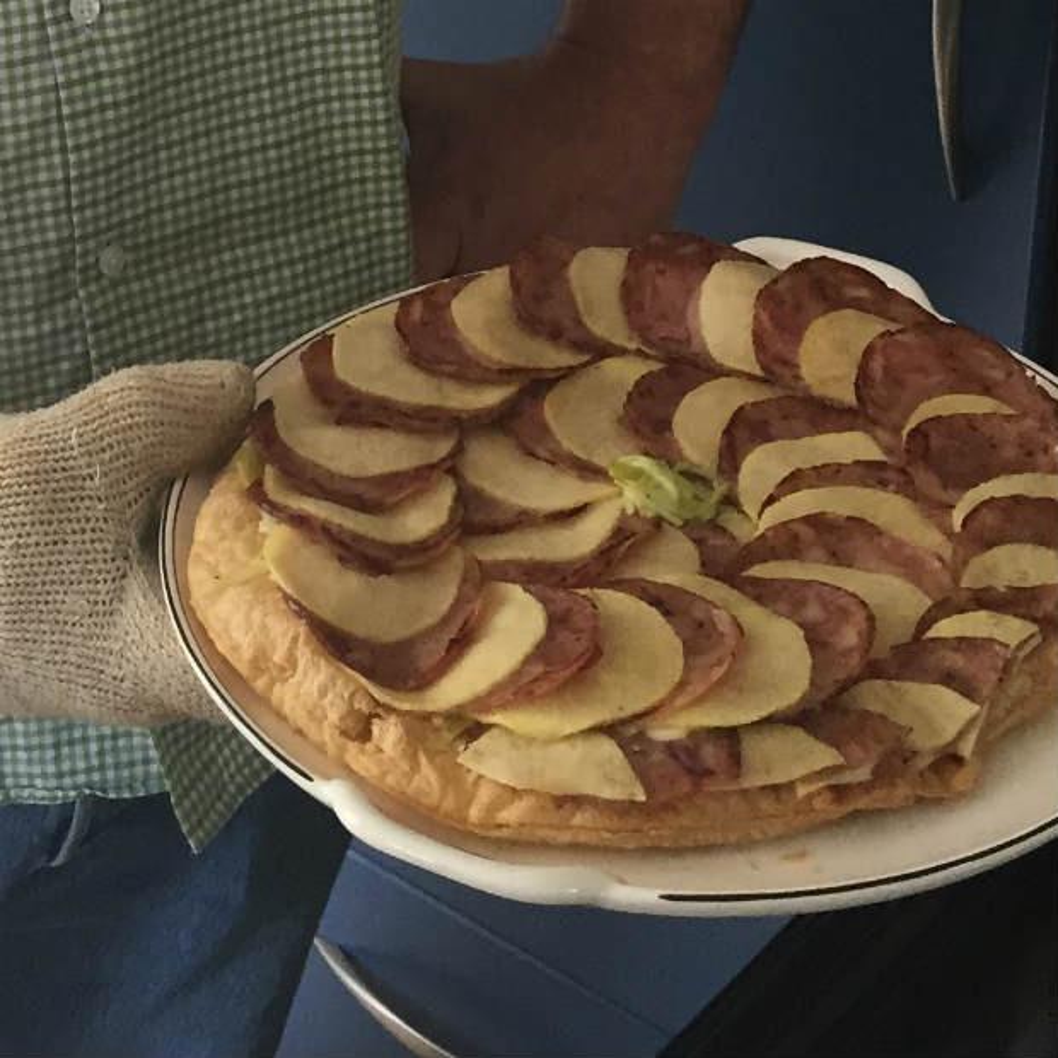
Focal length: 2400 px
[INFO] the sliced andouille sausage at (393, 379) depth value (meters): 0.74
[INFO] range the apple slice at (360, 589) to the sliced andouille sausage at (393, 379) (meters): 0.10
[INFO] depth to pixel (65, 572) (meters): 0.66
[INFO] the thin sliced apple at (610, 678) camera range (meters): 0.64
